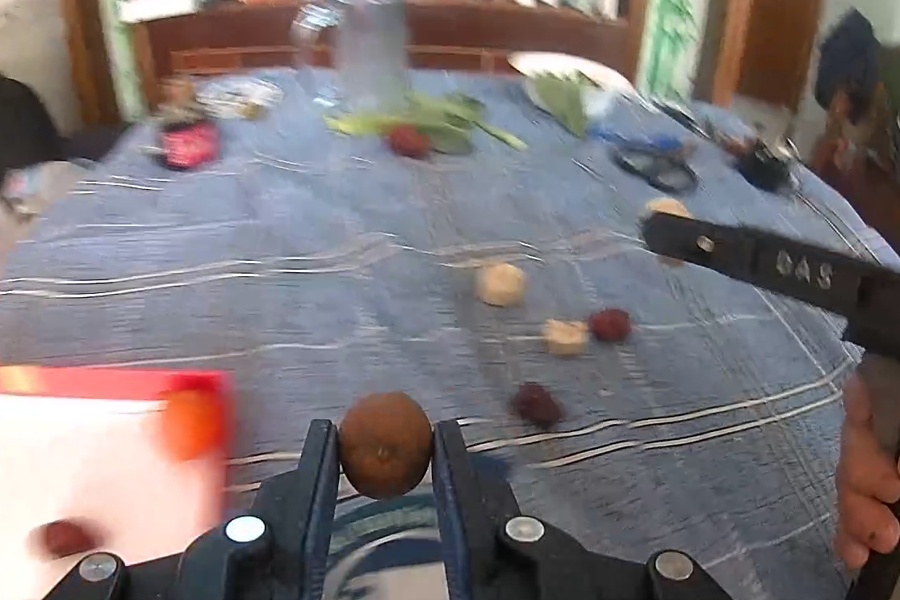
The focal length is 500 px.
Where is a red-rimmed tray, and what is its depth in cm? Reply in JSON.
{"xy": [6, 464], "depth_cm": 19.1}
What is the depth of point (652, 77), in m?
1.034
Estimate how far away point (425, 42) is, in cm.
93.4
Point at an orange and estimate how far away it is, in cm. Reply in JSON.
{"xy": [194, 413], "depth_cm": 20.2}
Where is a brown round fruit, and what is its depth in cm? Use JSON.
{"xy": [387, 428], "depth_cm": 11.4}
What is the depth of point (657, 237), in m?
0.191
